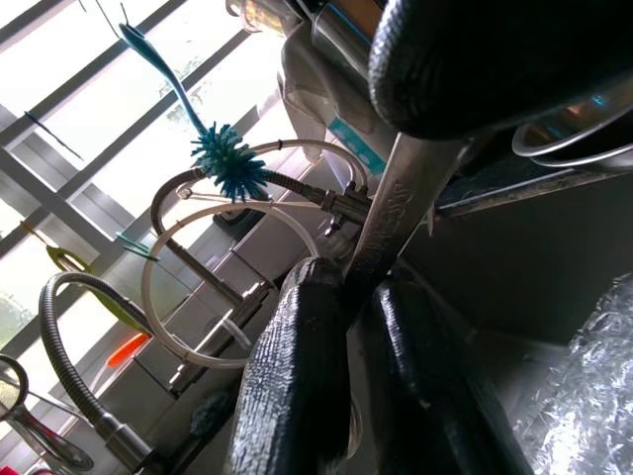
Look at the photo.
* **sensor-to-flat steel utensil handle at pixel column 397, row 213 distance:** 75 mm
* **sensor-to-surface at column 396, row 240 distance:** 80 mm
* **sensor-to-surface at column 114, row 50 distance:** 594 mm
* **sensor-to-surface at column 191, row 351 distance:** 508 mm
* **sensor-to-surface at column 161, row 103 distance:** 604 mm
* **sensor-to-surface at column 360, row 305 distance:** 91 mm
* **the surface at column 149, row 370 distance from viewpoint:** 529 mm
